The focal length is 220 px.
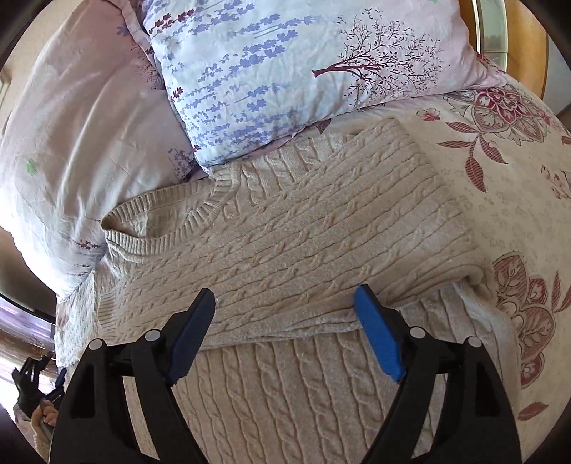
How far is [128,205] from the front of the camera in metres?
0.222

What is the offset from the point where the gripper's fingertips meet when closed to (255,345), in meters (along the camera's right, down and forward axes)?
(-0.018, 0.031, -0.010)

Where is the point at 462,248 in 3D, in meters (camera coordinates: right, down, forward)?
(0.099, 0.009, 0.092)

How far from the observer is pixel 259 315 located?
12.8 centimetres

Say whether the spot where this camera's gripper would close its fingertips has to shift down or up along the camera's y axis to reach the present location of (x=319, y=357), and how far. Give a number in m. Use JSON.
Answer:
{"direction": "down", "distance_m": 0.030}

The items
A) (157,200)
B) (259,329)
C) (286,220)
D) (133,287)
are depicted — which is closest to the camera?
(259,329)

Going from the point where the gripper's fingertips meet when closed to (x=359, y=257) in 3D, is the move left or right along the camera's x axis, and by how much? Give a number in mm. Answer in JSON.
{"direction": "right", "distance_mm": 42}

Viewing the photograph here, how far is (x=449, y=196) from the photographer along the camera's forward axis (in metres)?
0.109

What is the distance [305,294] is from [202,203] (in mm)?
153

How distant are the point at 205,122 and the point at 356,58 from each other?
153 mm

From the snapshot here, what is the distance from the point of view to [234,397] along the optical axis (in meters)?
0.104

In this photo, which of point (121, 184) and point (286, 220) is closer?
point (286, 220)

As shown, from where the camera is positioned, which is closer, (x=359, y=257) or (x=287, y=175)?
(x=359, y=257)

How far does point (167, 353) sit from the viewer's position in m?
0.061

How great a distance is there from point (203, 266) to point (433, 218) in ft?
0.552

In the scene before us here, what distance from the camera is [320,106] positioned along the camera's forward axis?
177 millimetres

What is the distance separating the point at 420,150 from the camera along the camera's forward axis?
0.433 feet

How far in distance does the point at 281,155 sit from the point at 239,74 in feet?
0.287

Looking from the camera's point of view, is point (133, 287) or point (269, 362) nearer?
point (269, 362)

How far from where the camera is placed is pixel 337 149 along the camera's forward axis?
16.9cm

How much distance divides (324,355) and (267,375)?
0.035 meters

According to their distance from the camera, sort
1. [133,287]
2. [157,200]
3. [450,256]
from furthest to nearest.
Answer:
[157,200], [133,287], [450,256]

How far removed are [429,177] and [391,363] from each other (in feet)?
0.376

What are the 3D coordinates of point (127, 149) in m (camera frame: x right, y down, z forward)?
(-0.178, -0.094, 0.191)

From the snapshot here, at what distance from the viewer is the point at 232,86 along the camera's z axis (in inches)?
6.37

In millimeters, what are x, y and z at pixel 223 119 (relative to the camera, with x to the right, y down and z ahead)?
(-57, -106, 181)

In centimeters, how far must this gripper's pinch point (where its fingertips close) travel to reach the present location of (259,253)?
3.6
